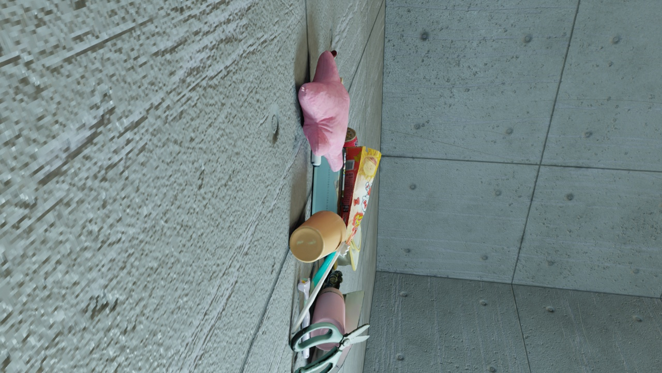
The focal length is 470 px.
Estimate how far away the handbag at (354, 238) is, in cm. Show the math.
Edges: (352, 194), (348, 265)
Actual size parallel to the image plane ≈ 17.6 cm
Size in the image = √((352 − 348)² + (265 − 194)²) = 71 px
Depth = focal length × actual size ÷ size in the image = 470 × 17.6 ÷ 71 = 116.5 cm
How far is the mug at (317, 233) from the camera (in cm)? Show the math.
Edges: (294, 256), (341, 217)
Actual size parallel to the image plane ≈ 10.3 cm
Size in the image = √((341 − 294)² + (256 − 217)²) = 61 px
Depth = focal length × actual size ÷ size in the image = 470 × 10.3 ÷ 61 = 79.4 cm
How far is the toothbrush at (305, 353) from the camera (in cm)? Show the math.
Edges: (304, 278), (303, 358)
Actual size parallel to the image plane ≈ 14.9 cm
Size in the image = √((304 − 303)² + (358 − 278)²) = 80 px
Depth = focal length × actual size ÷ size in the image = 470 × 14.9 ÷ 80 = 87.5 cm
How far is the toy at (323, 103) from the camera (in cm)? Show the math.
Edges: (321, 53), (338, 171)
Actual size parallel to the image plane ≈ 19.8 cm
Size in the image = √((338 − 321)² + (171 − 53)²) = 119 px
Depth = focal length × actual size ÷ size in the image = 470 × 19.8 ÷ 119 = 78.2 cm
